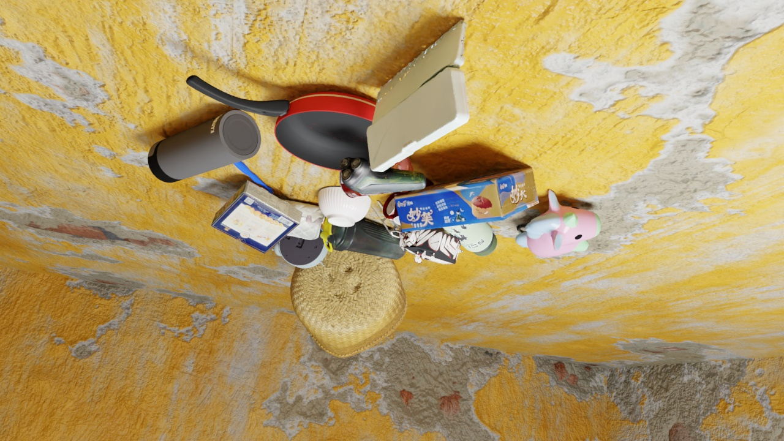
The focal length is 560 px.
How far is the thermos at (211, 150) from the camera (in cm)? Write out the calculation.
Edge pixels: (152, 172), (257, 126)
True span parallel to the image plane ≈ 20.5 cm
Apparent span = √((257 - 152)² + (172 - 126)²) = 115 px
Depth = focal length · true span / apparent span = 560 · 20.5 / 115 = 99.8 cm
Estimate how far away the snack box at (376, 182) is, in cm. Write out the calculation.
Edge pixels: (339, 177), (422, 177)
True span parallel to the image plane ≈ 15.2 cm
Apparent span = 422 - 339 = 83 px
Depth = focal length · true span / apparent span = 560 · 15.2 / 83 = 102.6 cm
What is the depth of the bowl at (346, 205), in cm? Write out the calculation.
Edge pixels: (318, 202), (371, 202)
True span parallel to the image plane ≈ 11.6 cm
Apparent span = 371 - 318 = 53 px
Depth = focal length · true span / apparent span = 560 · 11.6 / 53 = 122.6 cm
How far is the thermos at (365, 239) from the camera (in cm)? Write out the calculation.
Edge pixels: (327, 240), (404, 252)
True span parallel to the image plane ≈ 19.1 cm
Apparent span = √((404 - 327)² + (252 - 240)²) = 78 px
Depth = focal length · true span / apparent span = 560 · 19.1 / 78 = 137.1 cm
